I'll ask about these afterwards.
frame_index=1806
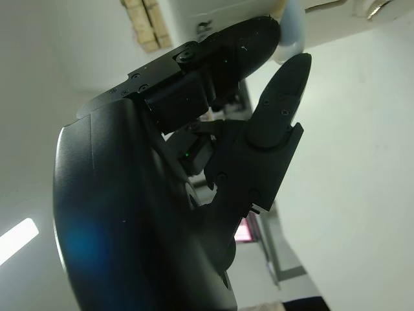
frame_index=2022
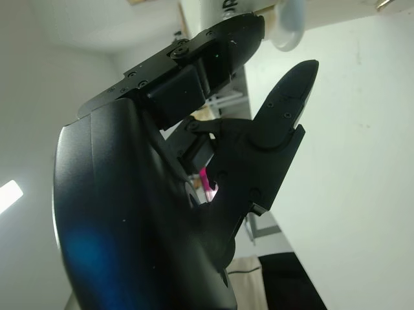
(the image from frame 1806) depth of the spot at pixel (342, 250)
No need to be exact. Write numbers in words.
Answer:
One foot.
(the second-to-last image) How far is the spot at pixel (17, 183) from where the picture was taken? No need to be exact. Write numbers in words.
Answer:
Six feet.
